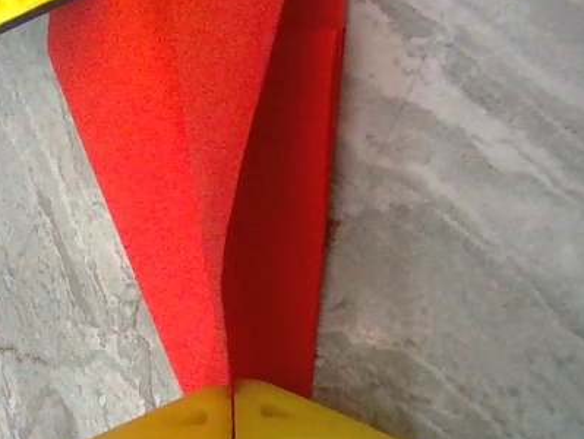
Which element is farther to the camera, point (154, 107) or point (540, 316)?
point (154, 107)

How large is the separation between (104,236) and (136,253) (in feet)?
0.06

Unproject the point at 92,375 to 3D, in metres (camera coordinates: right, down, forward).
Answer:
(-0.050, 0.039, 0.140)

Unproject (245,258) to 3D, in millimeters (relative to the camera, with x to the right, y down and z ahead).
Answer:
(-8, 6, 95)

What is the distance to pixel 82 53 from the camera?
0.435 feet

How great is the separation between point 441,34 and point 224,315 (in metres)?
0.05

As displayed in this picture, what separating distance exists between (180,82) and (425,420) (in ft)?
0.23

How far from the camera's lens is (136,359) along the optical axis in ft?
0.41

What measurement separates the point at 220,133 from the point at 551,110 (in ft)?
0.17

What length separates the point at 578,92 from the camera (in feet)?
0.22

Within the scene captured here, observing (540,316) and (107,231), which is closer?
(540,316)

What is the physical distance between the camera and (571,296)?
0.222 feet

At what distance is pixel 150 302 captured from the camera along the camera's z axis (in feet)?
0.39

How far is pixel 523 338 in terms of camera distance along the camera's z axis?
0.07m

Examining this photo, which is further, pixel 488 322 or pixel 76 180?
pixel 76 180

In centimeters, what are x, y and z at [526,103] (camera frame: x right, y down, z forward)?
(2.7, -1.4, 7.0)

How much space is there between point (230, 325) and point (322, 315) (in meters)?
0.01

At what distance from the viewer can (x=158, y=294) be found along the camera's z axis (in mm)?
116

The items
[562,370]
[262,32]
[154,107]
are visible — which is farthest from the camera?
[154,107]

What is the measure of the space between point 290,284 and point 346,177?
0.062 feet

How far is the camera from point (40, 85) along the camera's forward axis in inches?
6.13

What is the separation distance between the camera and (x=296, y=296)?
0.09 meters

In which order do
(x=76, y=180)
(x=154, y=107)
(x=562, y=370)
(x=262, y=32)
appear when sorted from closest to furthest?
(x=562, y=370) → (x=262, y=32) → (x=154, y=107) → (x=76, y=180)
